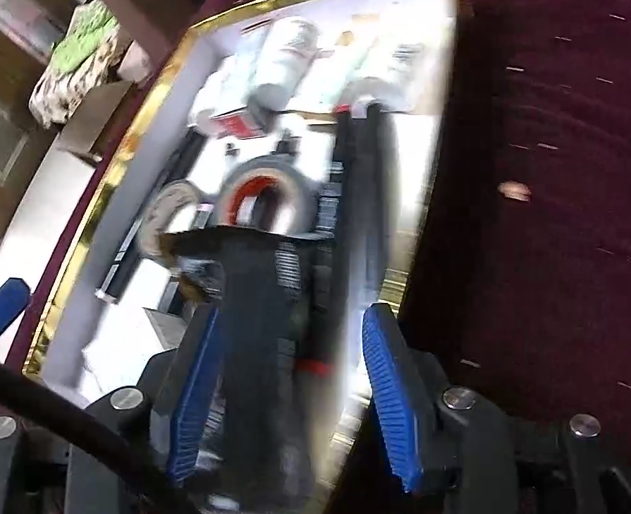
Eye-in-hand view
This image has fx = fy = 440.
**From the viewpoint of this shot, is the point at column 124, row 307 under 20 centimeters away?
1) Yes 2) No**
2

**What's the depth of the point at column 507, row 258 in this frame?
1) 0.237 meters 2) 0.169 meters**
2

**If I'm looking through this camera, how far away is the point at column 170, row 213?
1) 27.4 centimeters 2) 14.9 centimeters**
1

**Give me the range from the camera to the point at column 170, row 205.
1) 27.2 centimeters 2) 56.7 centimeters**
1

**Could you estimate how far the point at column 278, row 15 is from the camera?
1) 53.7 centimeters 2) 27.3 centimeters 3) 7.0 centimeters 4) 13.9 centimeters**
2

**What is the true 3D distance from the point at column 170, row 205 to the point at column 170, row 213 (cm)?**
0.6 centimeters

